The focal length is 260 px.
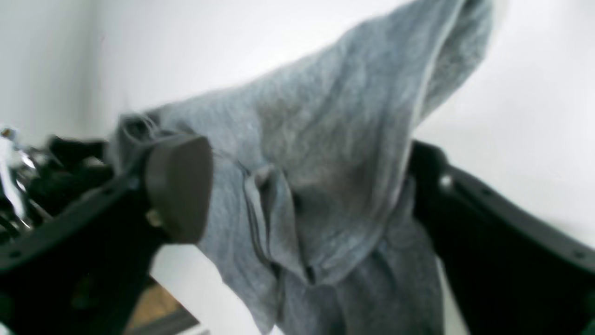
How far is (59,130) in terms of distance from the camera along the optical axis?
838 mm

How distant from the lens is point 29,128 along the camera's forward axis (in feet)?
2.606

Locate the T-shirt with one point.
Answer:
(326,140)
